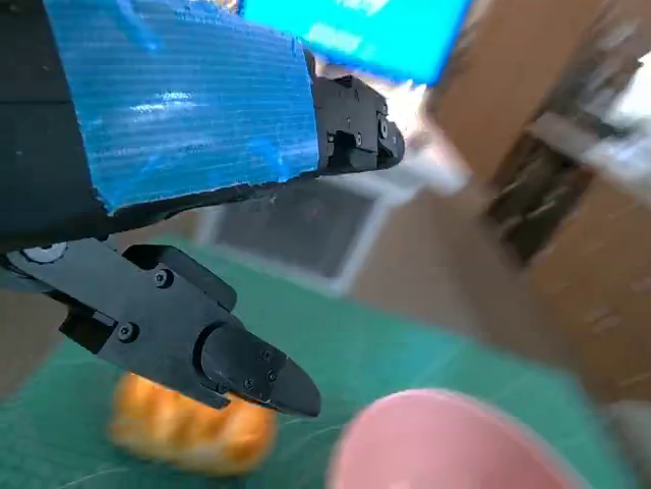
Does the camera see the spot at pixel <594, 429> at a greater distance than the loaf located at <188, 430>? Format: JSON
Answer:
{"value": true}
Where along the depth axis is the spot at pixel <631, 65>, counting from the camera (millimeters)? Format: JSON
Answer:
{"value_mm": 2513}
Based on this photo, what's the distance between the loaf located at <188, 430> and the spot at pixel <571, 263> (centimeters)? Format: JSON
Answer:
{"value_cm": 230.1}
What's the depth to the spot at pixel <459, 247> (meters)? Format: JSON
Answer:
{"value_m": 2.507}
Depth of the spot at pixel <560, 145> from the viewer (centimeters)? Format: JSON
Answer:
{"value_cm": 255.2}
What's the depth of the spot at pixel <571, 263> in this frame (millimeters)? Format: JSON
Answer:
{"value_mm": 2090}
